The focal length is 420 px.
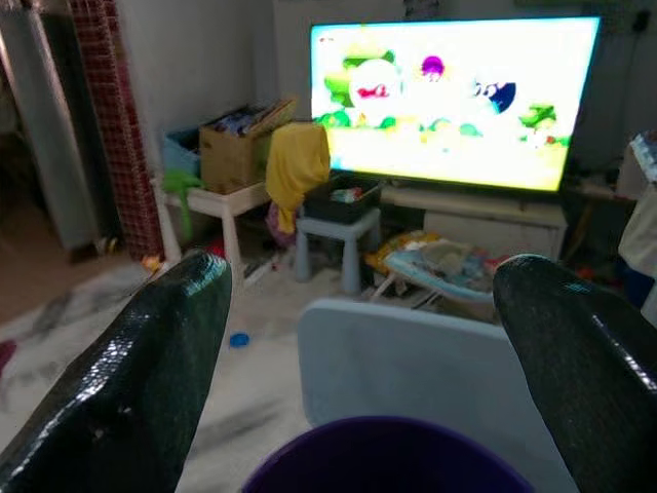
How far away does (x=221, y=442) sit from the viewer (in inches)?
41.62

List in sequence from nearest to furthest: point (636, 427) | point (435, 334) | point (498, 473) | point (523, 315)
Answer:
point (636, 427) < point (523, 315) < point (498, 473) < point (435, 334)

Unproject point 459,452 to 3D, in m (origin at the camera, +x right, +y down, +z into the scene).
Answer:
(0.119, 0.189, 0.375)

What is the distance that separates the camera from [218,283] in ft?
0.30

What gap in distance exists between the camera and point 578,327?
0.07m

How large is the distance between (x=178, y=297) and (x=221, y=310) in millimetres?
19

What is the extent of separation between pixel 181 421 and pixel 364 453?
15.13 inches

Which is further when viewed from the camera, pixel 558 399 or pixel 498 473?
pixel 498 473

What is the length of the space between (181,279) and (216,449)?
1114 millimetres

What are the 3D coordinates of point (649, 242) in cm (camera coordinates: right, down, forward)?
(90.5, 0.0, 116.6)

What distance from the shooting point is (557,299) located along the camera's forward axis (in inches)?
3.02

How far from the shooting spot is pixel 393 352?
0.49 metres

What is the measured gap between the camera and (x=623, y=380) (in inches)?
2.43

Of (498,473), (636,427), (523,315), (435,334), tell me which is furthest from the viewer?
(435,334)

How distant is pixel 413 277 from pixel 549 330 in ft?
3.47

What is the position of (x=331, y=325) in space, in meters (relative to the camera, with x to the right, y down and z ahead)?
(0.004, 0.102, 0.516)

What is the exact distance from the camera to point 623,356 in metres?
0.06

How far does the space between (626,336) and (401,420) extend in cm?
36.3

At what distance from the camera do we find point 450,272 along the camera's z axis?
4.769 ft

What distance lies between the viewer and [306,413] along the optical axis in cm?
56.2

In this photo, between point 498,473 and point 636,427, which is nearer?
point 636,427

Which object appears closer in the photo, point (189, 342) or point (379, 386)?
point (189, 342)
